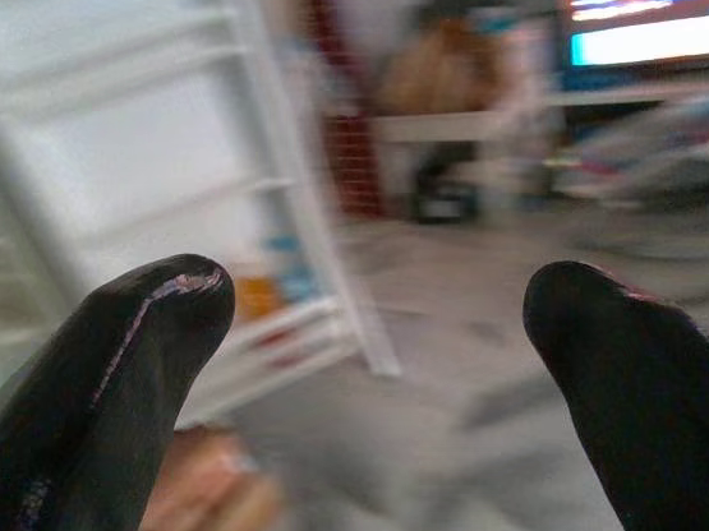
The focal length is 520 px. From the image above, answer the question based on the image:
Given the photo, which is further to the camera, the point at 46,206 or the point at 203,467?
the point at 203,467

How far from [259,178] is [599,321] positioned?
776 millimetres

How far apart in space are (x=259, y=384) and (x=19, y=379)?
2.850 ft

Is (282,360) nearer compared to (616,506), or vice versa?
(616,506)

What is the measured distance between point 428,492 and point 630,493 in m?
0.977

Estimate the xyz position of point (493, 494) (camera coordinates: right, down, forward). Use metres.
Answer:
(0.247, 0.409, 0.938)

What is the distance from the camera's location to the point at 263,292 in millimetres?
883

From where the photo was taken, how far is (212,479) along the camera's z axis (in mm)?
952

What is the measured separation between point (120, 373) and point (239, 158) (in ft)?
2.642

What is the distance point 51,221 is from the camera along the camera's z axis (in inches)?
30.78

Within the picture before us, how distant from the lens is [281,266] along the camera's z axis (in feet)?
2.945

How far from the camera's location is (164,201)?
81.3 centimetres

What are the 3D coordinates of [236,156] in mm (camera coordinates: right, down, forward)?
(-191, -177, 831)

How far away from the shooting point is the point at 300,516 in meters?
0.989

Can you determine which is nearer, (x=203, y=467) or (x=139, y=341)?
(x=139, y=341)

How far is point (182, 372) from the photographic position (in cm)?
8.4

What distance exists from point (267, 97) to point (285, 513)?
76.7 centimetres

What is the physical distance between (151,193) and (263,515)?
0.639 meters

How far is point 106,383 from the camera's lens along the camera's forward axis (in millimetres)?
62

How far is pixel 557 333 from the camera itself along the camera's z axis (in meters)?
0.093

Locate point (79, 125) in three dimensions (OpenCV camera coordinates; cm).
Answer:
(-40.8, -20.8, 75.2)

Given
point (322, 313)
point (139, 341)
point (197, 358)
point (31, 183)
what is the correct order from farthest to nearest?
point (322, 313) > point (31, 183) > point (197, 358) > point (139, 341)

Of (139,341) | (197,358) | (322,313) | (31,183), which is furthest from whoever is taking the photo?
(322,313)
